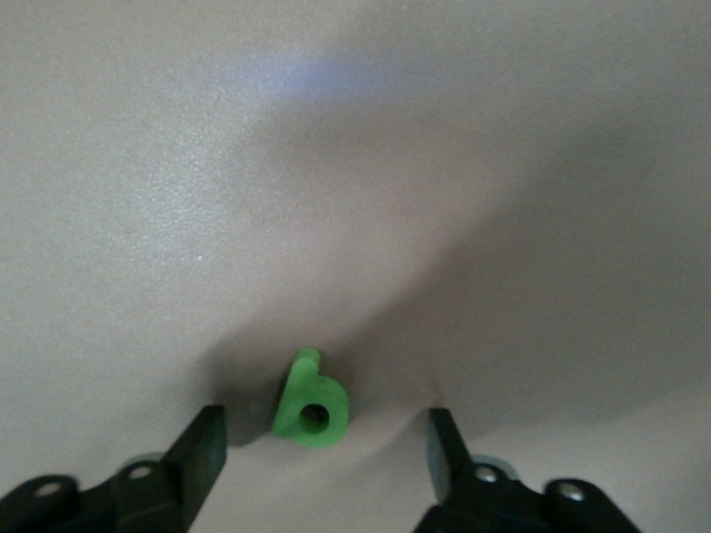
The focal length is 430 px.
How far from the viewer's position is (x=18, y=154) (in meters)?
0.130

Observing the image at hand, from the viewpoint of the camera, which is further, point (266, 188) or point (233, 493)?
point (233, 493)

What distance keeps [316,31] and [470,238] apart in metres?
0.075

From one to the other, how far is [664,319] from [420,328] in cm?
8.1

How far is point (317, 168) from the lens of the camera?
0.426 feet

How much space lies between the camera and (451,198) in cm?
13.1

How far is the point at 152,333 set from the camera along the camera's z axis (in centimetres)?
14.4

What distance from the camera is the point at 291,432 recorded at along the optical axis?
14.2 cm

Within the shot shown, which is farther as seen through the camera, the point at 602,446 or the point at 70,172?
the point at 602,446

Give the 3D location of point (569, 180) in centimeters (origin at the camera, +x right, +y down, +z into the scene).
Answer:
(6.4, -2.7, 13.0)

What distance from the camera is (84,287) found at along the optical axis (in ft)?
0.462

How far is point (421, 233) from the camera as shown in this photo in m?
0.134

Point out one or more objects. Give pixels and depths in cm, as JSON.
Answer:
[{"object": "green letter", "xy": [309, 405], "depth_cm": 14.8}]

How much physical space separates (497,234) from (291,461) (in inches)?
4.25

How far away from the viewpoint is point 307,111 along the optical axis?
126 mm

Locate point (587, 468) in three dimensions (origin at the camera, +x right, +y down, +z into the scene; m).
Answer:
(0.083, 0.073, 0.155)

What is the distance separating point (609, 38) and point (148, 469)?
0.172 m

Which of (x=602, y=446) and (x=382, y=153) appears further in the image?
(x=602, y=446)
